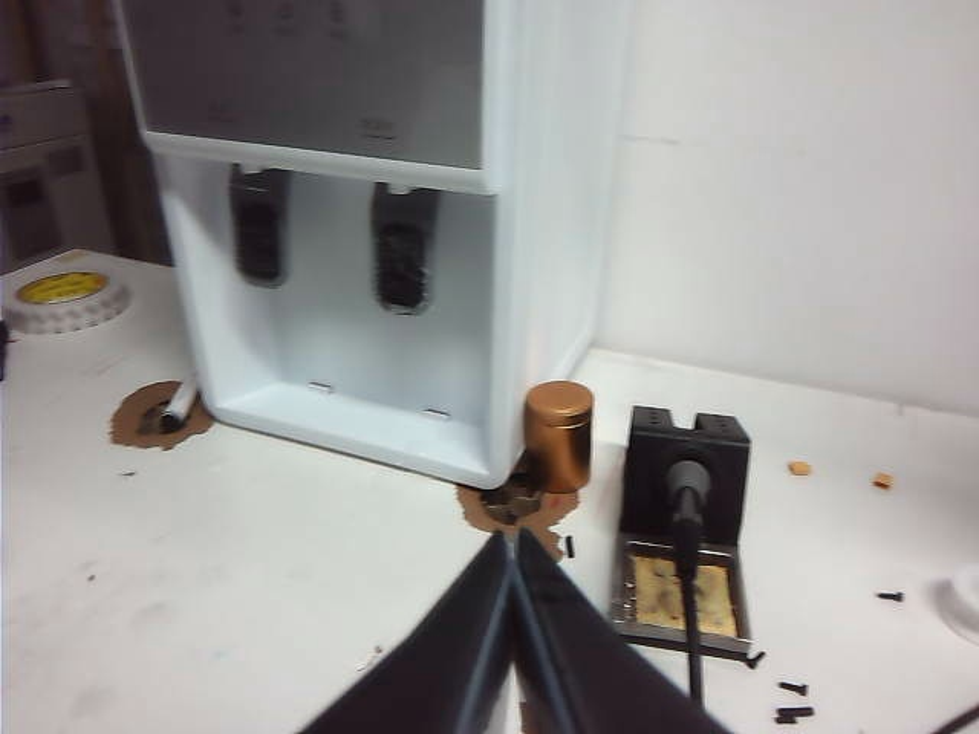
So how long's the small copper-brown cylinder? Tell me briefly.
It comes to about 7.6 centimeters.
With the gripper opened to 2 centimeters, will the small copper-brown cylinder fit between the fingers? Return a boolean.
False
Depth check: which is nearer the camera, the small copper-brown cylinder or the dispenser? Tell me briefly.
The dispenser is closer.
